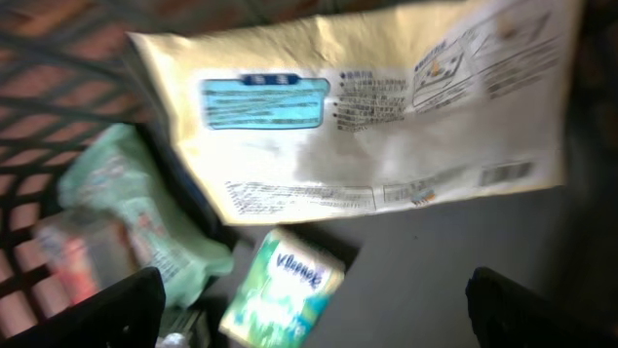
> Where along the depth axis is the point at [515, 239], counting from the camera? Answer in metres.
Looks like 0.191 m.
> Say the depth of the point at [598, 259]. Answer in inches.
Roughly 7.3 in from the viewpoint.
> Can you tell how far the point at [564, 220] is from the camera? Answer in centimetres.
18.6 cm or so.
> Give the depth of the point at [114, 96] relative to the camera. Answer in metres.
I'd estimate 0.158 m.
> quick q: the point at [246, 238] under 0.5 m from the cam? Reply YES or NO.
YES
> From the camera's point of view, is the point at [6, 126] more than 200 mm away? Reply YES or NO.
NO
